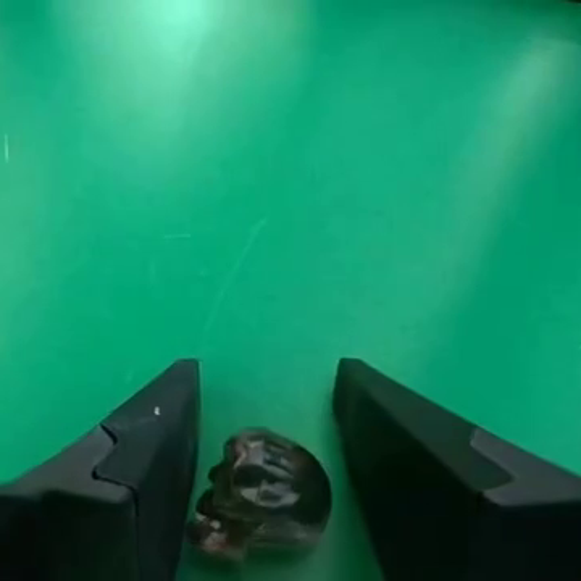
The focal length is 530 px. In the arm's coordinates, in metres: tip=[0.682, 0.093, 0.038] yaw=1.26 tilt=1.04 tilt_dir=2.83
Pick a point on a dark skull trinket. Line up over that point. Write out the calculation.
Dark skull trinket: at (262, 494)
Spot straight below the gripper: (271, 384)
Offset right in the picture ≈ -0.003 m
Offset up in the picture ≈ -0.025 m
Picture right, in the arm's axes = (cos(yaw), sin(yaw)) = (cos(1.26), sin(1.26)) = (0.306, 0.952)
Picture up, in the arm's axes = (-sin(yaw), cos(yaw)) = (-0.952, 0.306)
Move = offset right · picture right + offset up · picture up = -0.003 · (0.306, 0.952) + (-0.025) · (-0.952, 0.306) = (0.023, -0.011) m
Target = tip + move = (0.682, 0.093) + (0.023, -0.011) = (0.705, 0.082) m
Length of the move = √(0.023² + (-0.011)²) = 0.025 m
Lined up before moving (within 0.02 m)? 0.025 ≥ 0.02, so no
